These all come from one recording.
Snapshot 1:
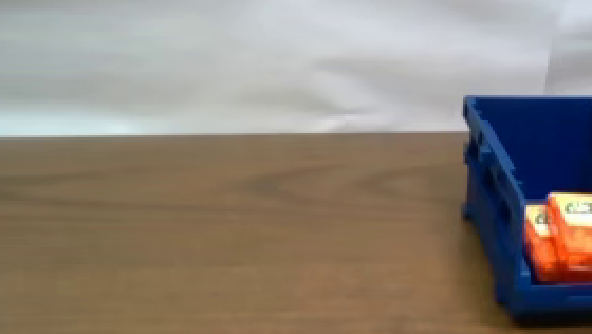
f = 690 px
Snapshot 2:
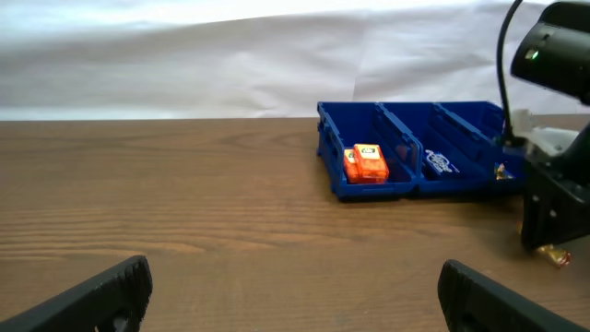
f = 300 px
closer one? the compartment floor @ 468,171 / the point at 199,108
The compartment floor @ 468,171, I think.
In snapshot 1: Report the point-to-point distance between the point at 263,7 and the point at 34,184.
Just about 8.7 in.
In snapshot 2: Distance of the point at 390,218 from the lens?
14.5 in or so.
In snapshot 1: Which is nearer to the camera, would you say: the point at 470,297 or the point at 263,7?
That would be the point at 470,297.
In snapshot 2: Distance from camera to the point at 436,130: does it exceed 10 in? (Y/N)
Y
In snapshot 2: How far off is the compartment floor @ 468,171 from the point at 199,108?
Straight line: 18.6 in.
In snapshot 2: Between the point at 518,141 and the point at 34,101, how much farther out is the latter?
By about 9.8 in.
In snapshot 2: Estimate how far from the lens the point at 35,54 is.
Looks like 20.3 in.
